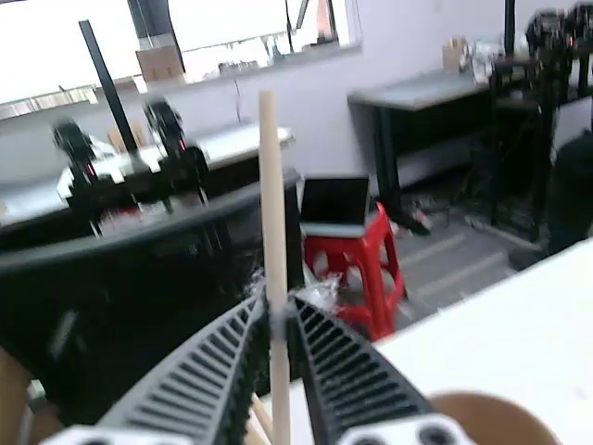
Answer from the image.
Measured from the camera, pixel (417,374) is forty-six centimetres away.
Measured from the camera, pixel (182,368) is nine centimetres away.
Measured from the camera, pixel (345,351) is ten centimetres away.
Measured from the camera, pixel (334,354) is ten centimetres away.
Measured from the camera, pixel (166,391) is nine centimetres away.
